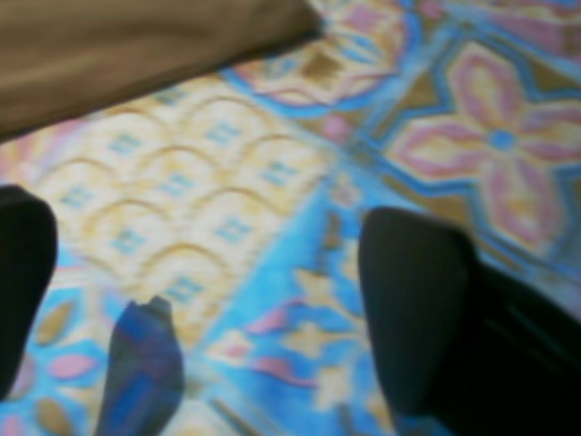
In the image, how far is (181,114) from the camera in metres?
0.192

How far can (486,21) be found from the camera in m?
0.224

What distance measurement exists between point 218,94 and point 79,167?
0.062m

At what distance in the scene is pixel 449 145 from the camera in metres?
0.201

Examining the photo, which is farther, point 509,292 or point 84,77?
point 84,77

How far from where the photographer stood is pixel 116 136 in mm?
185

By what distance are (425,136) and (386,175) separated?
0.074ft

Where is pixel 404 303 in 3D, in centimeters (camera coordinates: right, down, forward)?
(1.9, 1.5, 9.0)

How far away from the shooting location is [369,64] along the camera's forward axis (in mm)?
210

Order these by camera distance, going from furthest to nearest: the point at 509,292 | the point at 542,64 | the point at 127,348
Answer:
the point at 542,64 > the point at 127,348 > the point at 509,292

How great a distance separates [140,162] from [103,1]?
7.9cm

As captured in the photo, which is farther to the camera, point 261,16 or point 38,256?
point 261,16

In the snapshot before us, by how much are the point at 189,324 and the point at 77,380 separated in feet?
0.138

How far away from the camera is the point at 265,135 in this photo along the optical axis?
0.632ft

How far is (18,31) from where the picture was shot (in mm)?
195

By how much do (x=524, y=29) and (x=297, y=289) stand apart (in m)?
0.143

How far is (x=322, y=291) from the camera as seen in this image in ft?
0.568

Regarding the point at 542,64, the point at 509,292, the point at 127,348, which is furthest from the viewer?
the point at 542,64

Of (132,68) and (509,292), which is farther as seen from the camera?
(132,68)

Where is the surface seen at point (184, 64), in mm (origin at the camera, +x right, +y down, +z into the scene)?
(-43, -62, 199)

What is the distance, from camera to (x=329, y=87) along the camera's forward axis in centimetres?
20.4

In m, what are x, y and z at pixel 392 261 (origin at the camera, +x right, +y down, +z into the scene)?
(0.018, 0.008, 0.094)

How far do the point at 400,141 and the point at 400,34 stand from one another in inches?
1.93
